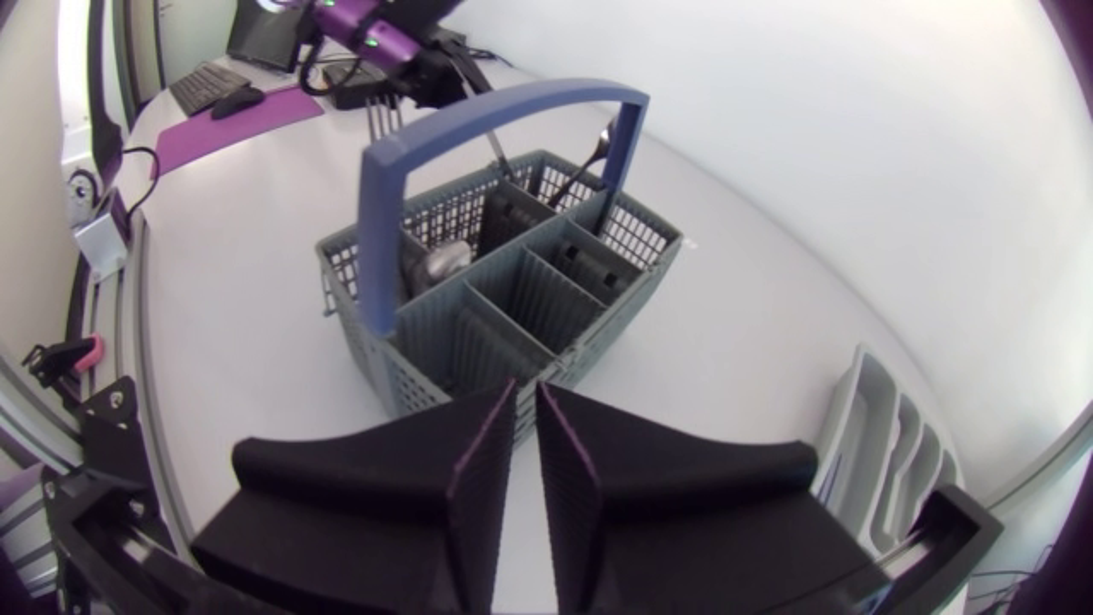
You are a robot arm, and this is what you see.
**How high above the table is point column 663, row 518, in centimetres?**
22.9 cm.

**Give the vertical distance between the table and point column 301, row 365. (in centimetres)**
0.0 cm.

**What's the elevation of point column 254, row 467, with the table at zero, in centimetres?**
22.4 cm.

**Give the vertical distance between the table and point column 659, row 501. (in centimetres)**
23.2 cm.

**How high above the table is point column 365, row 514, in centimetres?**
22.4 cm.

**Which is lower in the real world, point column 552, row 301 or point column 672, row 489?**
Point column 552, row 301.

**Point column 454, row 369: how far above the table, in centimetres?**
2.7 cm.

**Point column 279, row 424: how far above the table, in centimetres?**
0.0 cm.

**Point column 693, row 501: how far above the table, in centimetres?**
23.2 cm.

